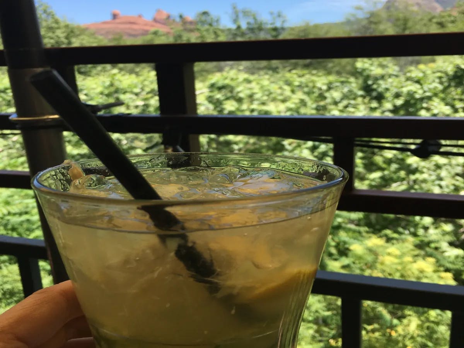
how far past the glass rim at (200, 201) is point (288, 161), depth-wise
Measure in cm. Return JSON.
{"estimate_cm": 4.0}

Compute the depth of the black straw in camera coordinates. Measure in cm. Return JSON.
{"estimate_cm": 20.1}

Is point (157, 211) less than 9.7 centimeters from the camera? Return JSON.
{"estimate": false}

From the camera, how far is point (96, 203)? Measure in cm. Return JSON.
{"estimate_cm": 19.3}

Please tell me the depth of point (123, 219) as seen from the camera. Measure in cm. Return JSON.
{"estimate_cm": 19.5}

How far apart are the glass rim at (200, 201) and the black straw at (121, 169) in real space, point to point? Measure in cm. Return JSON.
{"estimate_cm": 2.9}

